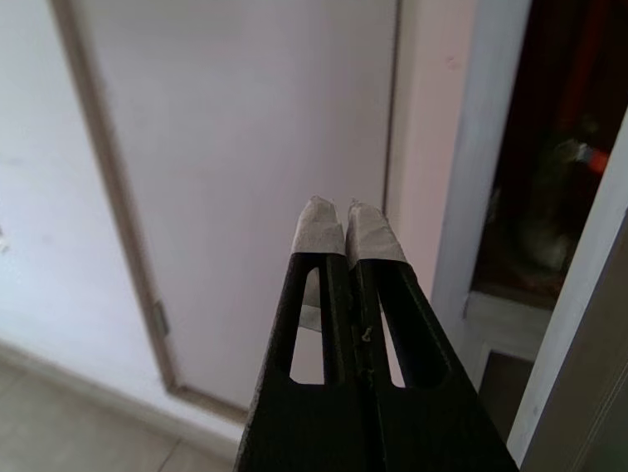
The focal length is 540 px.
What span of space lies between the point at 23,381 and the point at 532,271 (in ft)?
5.145

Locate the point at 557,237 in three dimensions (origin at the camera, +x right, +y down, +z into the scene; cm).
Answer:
(26.2, 0.1, 58.2)

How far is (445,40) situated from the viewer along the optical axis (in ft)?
2.008

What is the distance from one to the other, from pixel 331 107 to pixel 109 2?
38.0cm

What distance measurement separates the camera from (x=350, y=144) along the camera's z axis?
0.773 m

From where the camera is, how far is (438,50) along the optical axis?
62.1cm

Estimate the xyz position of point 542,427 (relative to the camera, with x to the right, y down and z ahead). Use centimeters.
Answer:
(10.5, 8.8, 24.7)

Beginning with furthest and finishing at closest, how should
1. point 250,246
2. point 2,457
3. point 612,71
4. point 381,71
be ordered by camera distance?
point 2,457
point 250,246
point 381,71
point 612,71

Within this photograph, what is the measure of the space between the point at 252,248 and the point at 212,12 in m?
0.406

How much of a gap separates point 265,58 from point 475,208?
401 mm

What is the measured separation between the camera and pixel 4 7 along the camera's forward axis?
33.42 inches

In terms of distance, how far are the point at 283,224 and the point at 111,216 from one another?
0.374 meters

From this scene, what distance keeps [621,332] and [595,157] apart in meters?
0.334

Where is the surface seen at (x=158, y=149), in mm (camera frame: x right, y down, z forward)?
(-274, -152, 928)

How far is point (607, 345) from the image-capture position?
213mm

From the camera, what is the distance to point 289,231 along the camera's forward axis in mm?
914

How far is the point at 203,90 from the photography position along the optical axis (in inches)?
32.34

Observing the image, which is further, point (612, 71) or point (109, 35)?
point (109, 35)

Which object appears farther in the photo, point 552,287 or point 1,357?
point 1,357

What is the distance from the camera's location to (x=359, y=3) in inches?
25.93

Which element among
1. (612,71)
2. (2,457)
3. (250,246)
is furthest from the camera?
(2,457)

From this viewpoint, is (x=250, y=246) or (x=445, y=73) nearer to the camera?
(x=445, y=73)

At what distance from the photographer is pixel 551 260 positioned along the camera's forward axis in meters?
0.585
